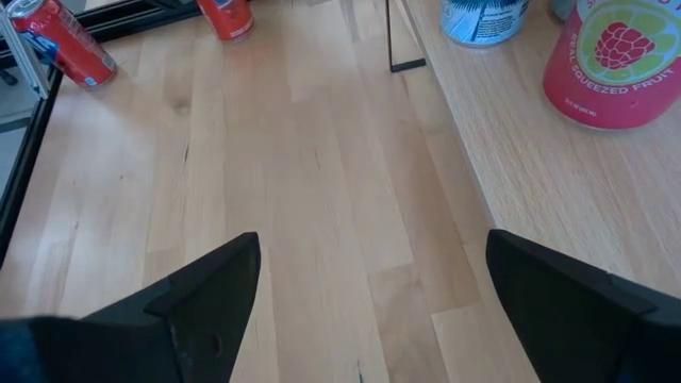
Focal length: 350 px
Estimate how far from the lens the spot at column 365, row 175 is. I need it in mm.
The distance from the camera to the spot at column 365, row 175 is 374 millimetres.
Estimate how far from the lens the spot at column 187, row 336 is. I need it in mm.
The distance from the camera to the spot at column 187, row 336 is 66 millimetres.
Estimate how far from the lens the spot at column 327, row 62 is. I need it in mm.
The distance from the camera to the spot at column 327, row 62 is 465 millimetres.
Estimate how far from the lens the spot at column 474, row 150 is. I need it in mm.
The distance from the camera to the spot at column 474, row 150 is 202 millimetres.
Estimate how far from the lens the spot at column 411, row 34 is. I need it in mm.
The distance from the camera to the spot at column 411, row 34 is 462 millimetres.
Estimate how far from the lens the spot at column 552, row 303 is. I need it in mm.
The distance from the camera to the spot at column 552, row 303 is 77 millimetres.
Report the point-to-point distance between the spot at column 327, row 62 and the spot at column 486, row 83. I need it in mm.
From the spot at column 327, row 62 to the spot at column 486, row 83 it is 286 millimetres.
